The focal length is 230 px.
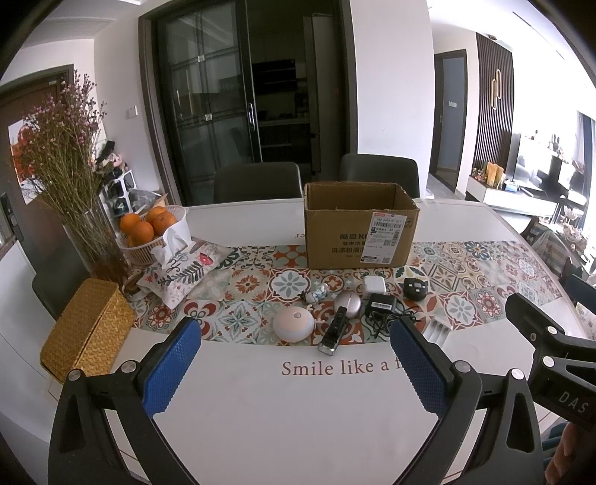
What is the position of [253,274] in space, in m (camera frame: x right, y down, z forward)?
(-0.098, 0.048, 0.525)

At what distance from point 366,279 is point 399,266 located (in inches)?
4.90

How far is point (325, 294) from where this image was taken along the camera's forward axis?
45.3cm

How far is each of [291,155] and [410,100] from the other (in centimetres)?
177.7

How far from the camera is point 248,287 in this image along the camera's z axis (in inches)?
19.36

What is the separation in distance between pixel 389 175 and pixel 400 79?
2.957 feet

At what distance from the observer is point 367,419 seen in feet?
0.843

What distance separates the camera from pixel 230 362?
0.351 m

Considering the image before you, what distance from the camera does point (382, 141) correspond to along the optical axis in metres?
1.415

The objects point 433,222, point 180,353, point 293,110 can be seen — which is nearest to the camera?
point 180,353

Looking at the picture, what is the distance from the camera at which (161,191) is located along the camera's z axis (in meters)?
1.699

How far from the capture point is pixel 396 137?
4.531 feet

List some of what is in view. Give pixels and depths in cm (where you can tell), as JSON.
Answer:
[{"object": "silver oval case", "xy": [347, 303], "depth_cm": 40.2}, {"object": "floral tissue pouch", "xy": [183, 269], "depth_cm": 46.6}, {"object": "black remote-like stick", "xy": [332, 333], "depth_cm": 35.5}, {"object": "open cardboard box", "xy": [360, 226], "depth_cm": 43.6}, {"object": "wicker box", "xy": [88, 330]}]

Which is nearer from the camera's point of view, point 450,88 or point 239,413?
point 239,413

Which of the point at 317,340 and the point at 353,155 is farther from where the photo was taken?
the point at 353,155

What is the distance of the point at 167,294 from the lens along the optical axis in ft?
1.380

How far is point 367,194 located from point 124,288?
0.673 m

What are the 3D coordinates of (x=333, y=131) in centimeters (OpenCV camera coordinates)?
(29.9, -95.1, 158.2)
